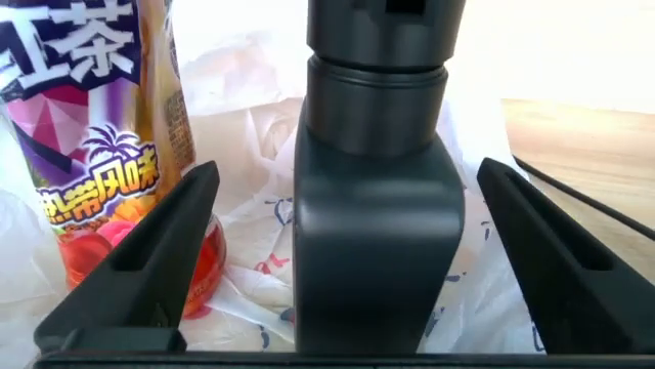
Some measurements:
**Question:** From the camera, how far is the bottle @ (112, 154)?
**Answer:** 11.3 cm

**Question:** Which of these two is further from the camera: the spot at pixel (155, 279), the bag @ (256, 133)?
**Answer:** The bag @ (256, 133)

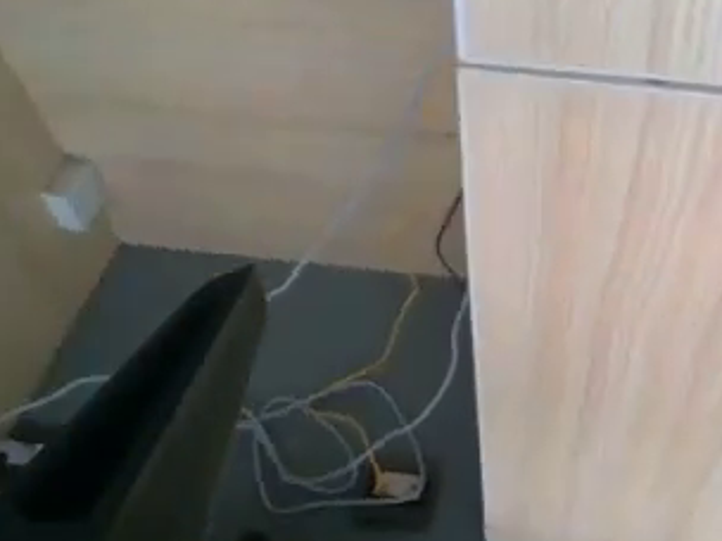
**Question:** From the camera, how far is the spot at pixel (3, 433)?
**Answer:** 130.7 cm

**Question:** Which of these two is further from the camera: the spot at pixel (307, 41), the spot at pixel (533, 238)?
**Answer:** The spot at pixel (307, 41)

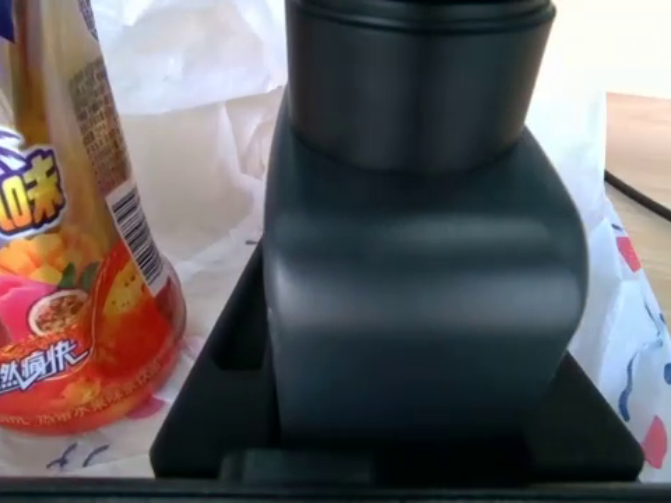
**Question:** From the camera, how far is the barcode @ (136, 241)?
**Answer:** 13.5 cm

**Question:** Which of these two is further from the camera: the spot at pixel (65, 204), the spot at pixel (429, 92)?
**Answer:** The spot at pixel (65, 204)

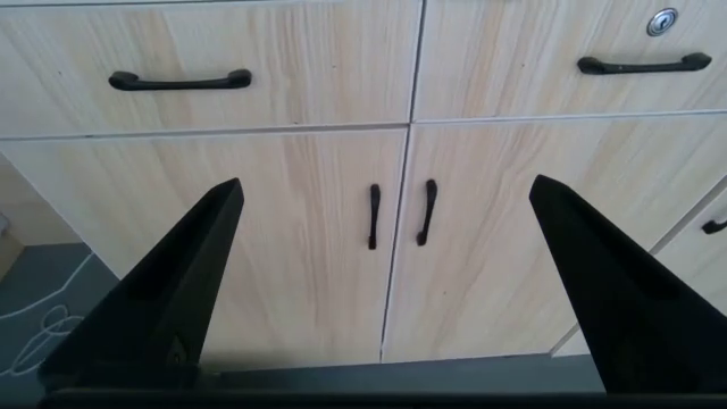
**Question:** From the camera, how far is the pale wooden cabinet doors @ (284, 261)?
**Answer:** 65.8 cm

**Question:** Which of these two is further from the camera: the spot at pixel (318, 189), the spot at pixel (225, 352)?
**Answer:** The spot at pixel (225, 352)

